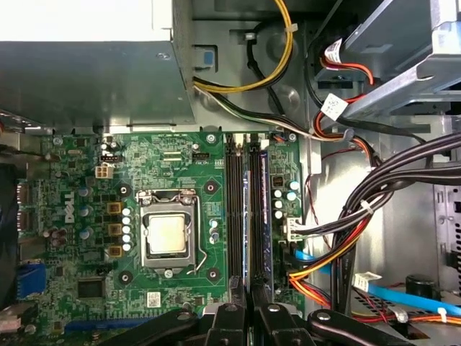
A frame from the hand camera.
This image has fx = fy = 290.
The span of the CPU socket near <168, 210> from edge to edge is 4.6 centimeters.
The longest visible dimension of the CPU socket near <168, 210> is 6.7 centimeters.
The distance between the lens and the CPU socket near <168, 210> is 24.3 centimeters.
